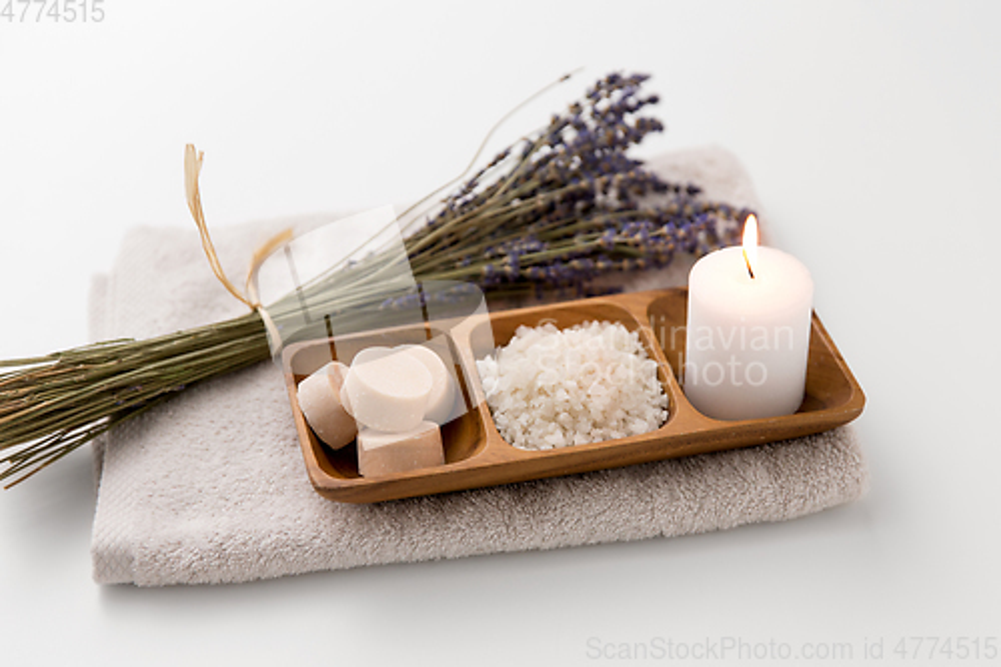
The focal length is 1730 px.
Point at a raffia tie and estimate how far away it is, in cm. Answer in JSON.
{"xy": [211, 249], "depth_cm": 81.1}
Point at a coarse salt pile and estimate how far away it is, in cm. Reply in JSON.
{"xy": [573, 385], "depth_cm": 75.1}
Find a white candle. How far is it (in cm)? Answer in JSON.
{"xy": [747, 331], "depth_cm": 74.7}
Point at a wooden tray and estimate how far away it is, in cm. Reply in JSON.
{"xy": [519, 465], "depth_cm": 72.9}
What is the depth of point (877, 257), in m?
0.92
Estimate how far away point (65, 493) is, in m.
0.80
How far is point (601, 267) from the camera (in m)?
0.86
